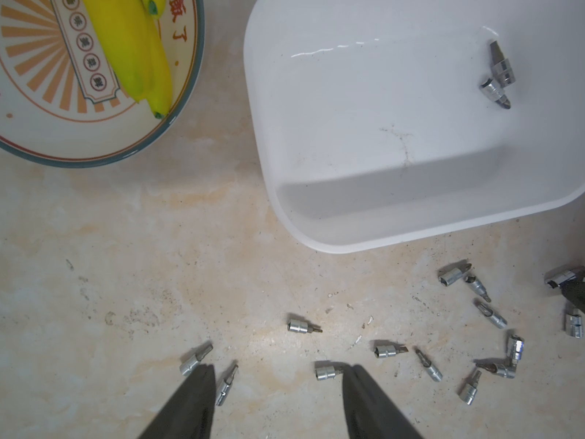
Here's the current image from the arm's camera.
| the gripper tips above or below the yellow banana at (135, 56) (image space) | below |
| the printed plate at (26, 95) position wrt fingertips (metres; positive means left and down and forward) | +0.189, -0.088, +0.152 |
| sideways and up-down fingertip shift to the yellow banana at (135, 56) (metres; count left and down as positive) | +0.077, -0.107 |
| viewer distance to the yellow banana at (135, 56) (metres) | 0.142 |
